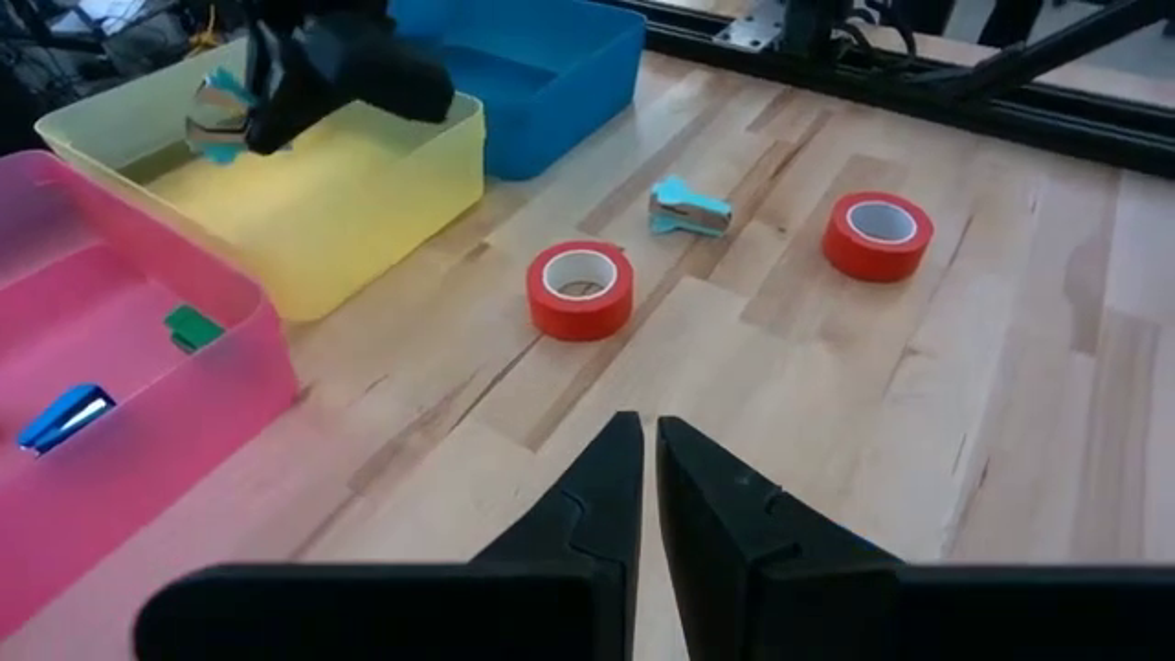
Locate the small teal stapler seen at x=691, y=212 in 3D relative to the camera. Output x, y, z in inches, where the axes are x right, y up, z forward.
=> [2.6, 3.2, 15.5]
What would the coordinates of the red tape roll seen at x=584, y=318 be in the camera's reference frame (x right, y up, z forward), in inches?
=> [-0.2, 0.4, 12.9]
